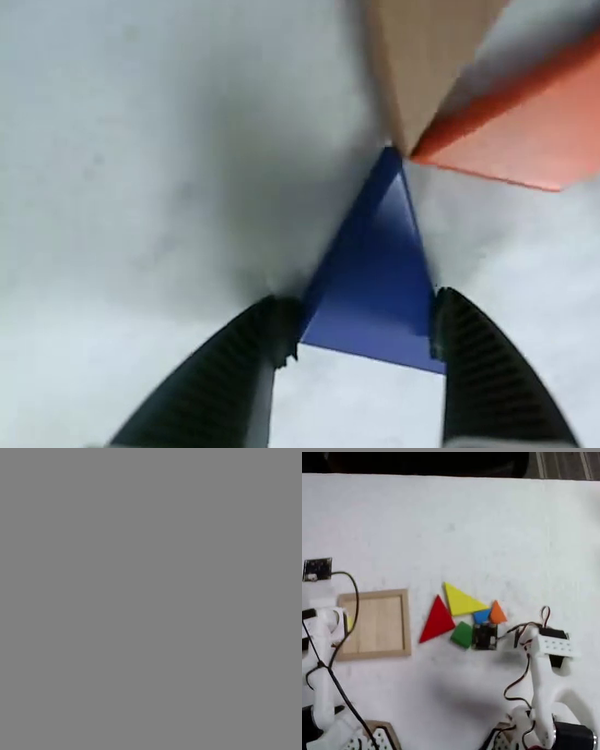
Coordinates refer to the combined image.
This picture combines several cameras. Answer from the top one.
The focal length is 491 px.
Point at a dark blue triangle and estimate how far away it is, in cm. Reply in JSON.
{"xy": [371, 275], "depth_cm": 11.8}
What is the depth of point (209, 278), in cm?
11.6
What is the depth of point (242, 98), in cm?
9.9
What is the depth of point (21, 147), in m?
0.10
